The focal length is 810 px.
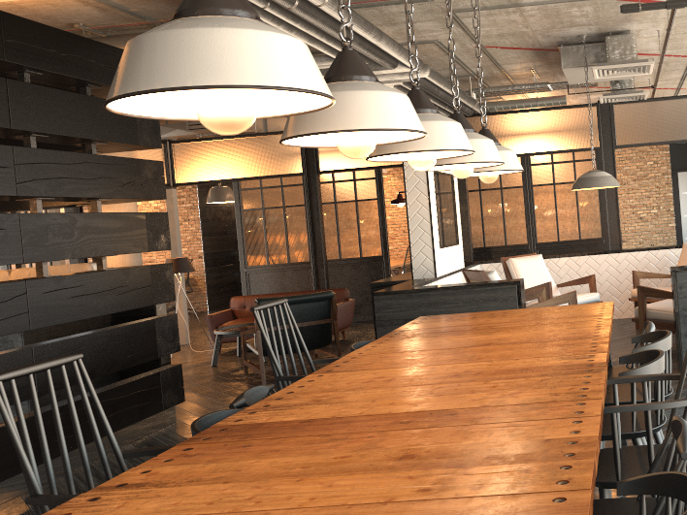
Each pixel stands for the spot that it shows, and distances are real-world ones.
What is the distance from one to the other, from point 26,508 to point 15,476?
1.09 feet

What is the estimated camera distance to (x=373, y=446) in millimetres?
2083

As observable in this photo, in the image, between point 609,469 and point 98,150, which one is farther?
point 98,150

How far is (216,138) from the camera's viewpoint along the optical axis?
38.2 feet

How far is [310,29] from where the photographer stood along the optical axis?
582 cm

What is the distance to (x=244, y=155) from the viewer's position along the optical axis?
11565mm

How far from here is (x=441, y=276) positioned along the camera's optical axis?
7.85m

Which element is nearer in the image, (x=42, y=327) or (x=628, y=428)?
(x=628, y=428)

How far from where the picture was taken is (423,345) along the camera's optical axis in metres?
3.67

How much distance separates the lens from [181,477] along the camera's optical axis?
207cm

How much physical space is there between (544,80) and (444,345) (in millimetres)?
7556

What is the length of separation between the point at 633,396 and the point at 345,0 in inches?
174

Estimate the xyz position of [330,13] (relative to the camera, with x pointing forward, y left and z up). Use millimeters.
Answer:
(5261, 75, 1532)

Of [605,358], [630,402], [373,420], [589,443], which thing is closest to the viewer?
[589,443]

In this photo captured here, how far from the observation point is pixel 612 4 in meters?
6.56

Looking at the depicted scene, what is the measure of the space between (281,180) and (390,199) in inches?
148

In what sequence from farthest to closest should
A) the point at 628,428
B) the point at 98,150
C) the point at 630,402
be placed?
the point at 98,150
the point at 630,402
the point at 628,428

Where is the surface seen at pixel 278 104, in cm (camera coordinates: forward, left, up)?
(164, 12, 29)

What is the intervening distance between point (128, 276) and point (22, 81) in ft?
4.82

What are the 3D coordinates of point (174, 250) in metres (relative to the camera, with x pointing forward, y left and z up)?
(11.91, 2.13, 0.10)

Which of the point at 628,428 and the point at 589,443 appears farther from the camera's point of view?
the point at 628,428

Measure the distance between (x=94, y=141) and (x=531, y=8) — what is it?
3.44 metres

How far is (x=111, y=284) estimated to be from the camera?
6078 millimetres
